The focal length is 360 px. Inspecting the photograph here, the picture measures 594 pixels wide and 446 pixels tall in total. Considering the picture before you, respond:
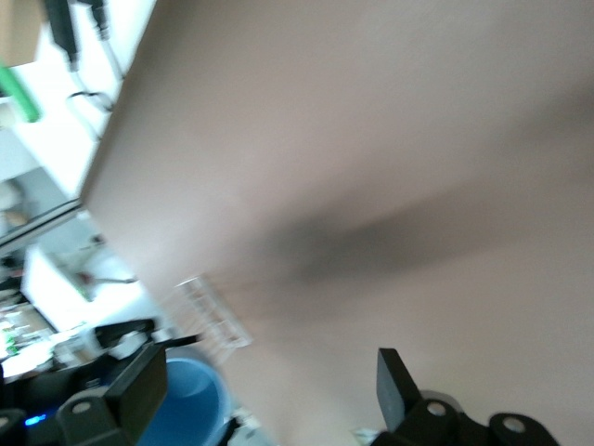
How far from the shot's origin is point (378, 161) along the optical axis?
451 mm

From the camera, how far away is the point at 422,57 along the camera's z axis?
14.08 inches

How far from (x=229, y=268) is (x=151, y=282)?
480 millimetres

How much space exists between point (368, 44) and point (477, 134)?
5.84 inches

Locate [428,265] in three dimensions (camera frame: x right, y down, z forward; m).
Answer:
(0.177, 0.056, 0.493)

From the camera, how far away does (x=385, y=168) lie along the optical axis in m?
0.452

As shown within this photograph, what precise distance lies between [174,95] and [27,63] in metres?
0.479

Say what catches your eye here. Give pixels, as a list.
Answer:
- white wire rack (213, 311)
- cup (191, 400)

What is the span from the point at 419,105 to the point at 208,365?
355 millimetres

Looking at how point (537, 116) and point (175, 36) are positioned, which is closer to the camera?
point (537, 116)

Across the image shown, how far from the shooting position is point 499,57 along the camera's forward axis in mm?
322

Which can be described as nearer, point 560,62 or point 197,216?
point 560,62

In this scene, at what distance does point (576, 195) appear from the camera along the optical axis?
0.345m

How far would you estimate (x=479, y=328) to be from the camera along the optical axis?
1.642 ft

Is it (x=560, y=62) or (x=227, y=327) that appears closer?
(x=560, y=62)

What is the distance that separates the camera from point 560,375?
466 mm

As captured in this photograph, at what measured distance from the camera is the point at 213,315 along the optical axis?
101.3 cm

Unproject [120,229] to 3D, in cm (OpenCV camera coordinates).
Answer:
(-54.3, 1.7, 108.4)
